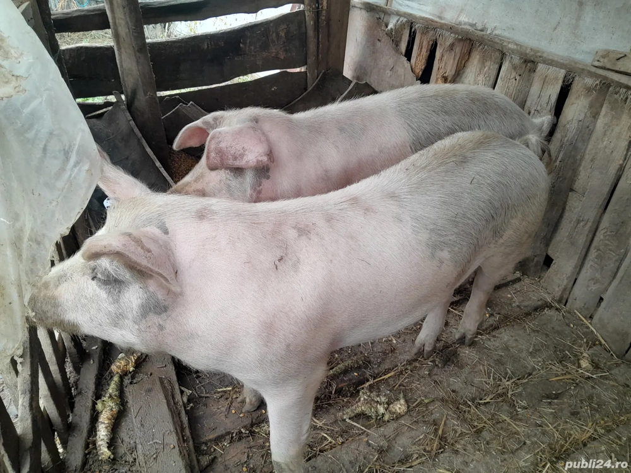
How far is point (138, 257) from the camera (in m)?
0.687
